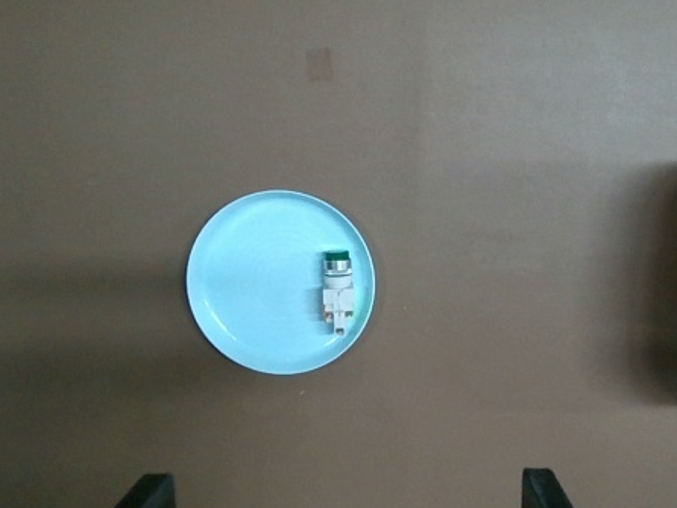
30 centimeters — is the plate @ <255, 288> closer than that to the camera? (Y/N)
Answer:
N
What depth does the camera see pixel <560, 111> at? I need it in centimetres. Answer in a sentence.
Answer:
It's roughly 56.1 centimeters from the lens.
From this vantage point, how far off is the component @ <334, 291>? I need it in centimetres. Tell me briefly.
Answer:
56.6 centimeters or so.
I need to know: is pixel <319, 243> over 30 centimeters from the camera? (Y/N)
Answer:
Y
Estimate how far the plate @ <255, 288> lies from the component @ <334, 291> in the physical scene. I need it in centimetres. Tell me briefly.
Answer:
About 8.6 centimeters.
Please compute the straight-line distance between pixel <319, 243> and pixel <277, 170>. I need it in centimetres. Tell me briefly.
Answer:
Around 8.3 centimeters, point to point.
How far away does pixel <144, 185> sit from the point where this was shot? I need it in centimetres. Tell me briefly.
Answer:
59.7 centimeters from the camera.
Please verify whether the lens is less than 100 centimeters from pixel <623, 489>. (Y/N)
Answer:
Y
